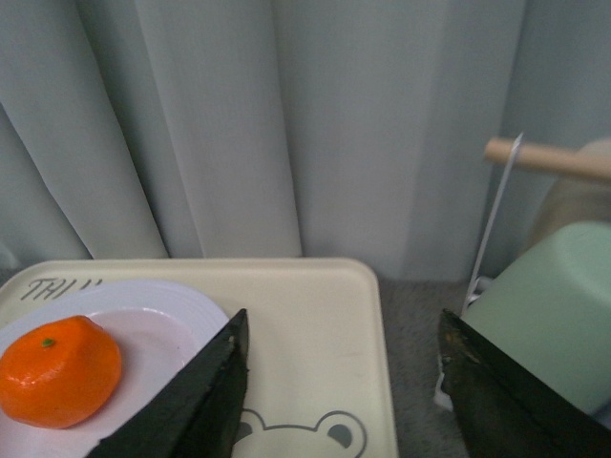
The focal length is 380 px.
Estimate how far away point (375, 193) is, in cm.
32.8
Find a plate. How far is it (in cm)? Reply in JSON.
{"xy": [159, 322], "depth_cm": 34.4}
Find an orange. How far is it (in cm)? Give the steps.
Pixel: (60, 371)
Endpoints: (60, 320), (60, 427)
Size in the image = 427 - 320 = 107 px
True size: about 7.2 cm
Distance from the camera = focal length * true size / size in the image = 380 * 7.2 / 107 = 25.6 cm
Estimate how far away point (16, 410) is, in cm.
23.8
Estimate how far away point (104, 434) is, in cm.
26.7
